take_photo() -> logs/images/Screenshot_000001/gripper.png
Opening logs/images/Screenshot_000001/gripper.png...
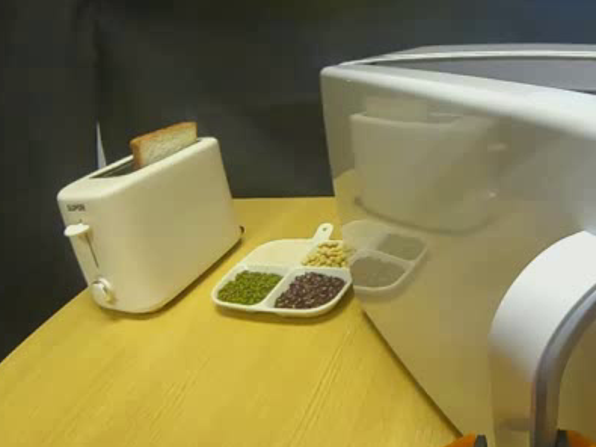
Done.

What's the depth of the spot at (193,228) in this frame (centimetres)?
61.0
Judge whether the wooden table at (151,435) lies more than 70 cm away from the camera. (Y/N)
N.
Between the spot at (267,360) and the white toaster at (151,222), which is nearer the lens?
spot at (267,360)
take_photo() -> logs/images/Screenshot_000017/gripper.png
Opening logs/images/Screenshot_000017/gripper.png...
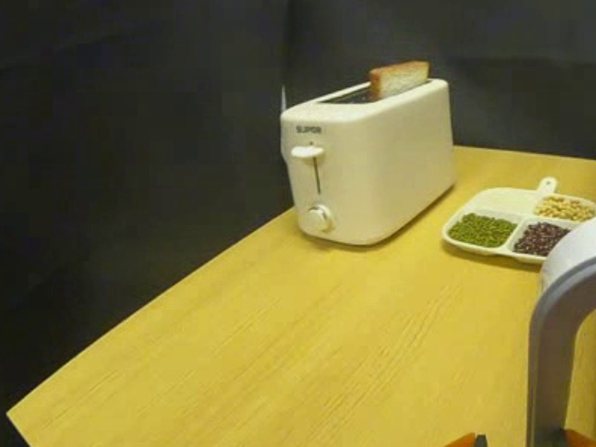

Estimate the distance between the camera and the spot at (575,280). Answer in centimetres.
10.0
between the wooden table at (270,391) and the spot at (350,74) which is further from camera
spot at (350,74)
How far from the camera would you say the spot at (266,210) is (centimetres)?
101.0
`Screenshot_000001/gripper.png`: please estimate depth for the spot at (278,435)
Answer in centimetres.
34.0
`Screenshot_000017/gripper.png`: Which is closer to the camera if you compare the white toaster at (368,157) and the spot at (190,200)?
white toaster at (368,157)
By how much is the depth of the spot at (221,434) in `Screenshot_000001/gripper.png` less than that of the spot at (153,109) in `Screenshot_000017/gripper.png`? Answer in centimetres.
44.0
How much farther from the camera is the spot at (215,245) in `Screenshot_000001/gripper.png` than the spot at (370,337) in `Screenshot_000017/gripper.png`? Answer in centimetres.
25.6
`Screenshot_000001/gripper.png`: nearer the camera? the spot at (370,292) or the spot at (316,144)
spot at (370,292)
